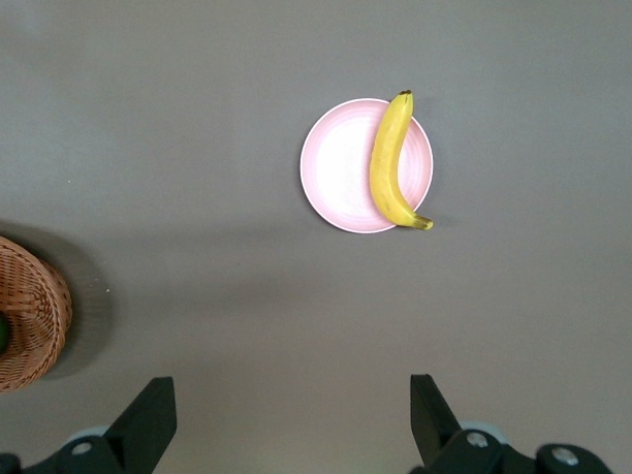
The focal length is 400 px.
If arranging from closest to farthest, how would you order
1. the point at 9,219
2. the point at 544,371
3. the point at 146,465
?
the point at 146,465 < the point at 9,219 < the point at 544,371

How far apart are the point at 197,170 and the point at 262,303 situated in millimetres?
230

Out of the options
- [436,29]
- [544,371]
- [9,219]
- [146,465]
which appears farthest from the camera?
[544,371]

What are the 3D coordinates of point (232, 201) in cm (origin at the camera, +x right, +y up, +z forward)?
(-12.8, 5.4, 61.8)

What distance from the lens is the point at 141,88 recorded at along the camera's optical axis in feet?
1.937

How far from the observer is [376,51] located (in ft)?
1.921

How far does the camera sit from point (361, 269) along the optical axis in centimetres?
63.7

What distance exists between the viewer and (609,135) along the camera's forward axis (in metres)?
0.606

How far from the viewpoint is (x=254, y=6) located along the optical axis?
1.883ft

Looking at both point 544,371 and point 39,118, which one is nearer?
point 39,118

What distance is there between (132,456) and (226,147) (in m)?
0.535

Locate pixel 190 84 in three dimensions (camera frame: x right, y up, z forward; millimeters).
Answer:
(-186, 226, 590)

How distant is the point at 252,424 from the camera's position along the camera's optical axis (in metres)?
0.678

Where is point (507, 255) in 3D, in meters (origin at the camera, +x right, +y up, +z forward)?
(0.307, -0.030, 0.635)

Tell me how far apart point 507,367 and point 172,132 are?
0.660 meters

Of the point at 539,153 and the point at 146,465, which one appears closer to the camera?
the point at 146,465

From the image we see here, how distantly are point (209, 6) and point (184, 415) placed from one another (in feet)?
2.122

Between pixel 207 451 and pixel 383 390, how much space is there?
0.322 metres

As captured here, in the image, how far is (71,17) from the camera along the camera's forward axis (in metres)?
0.574

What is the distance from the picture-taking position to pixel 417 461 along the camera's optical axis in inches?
27.24

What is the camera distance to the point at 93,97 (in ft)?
1.943

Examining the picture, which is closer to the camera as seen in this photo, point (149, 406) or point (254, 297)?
point (149, 406)

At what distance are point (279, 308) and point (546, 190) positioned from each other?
0.462 metres
